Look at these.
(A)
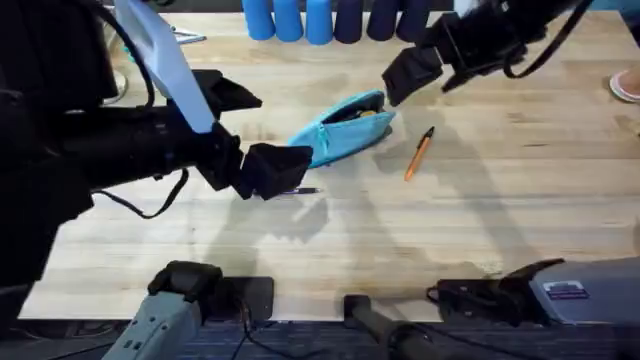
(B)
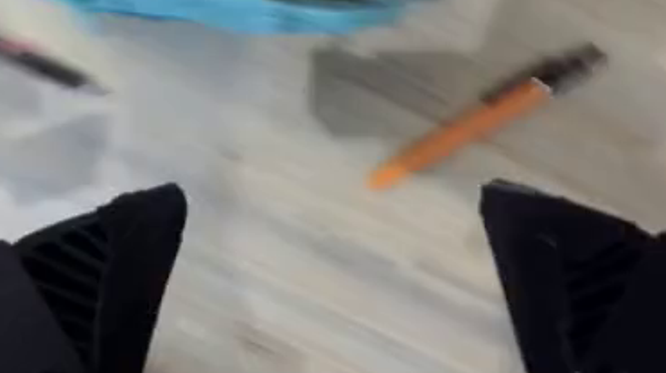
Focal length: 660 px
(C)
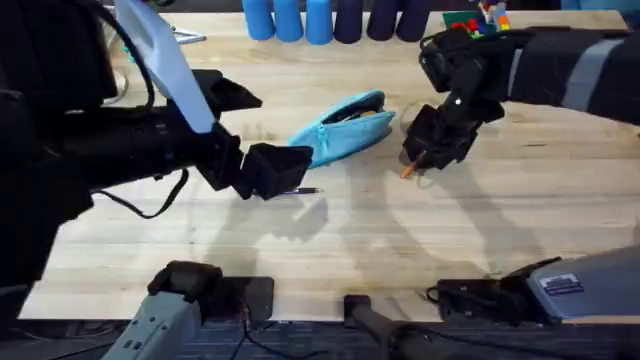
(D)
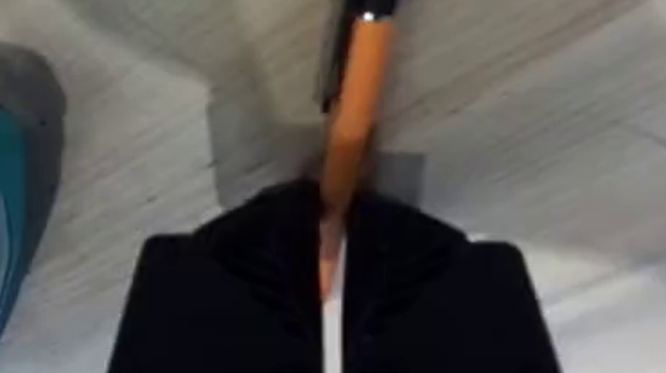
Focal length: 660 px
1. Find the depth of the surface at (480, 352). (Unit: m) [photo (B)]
Roughly 0.433 m from the viewpoint.
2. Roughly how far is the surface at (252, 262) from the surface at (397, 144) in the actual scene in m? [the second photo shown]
My estimate is 0.129 m.
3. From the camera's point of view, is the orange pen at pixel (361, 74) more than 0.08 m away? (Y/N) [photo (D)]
Y
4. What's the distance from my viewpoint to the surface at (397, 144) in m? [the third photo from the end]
Roughly 0.386 m.
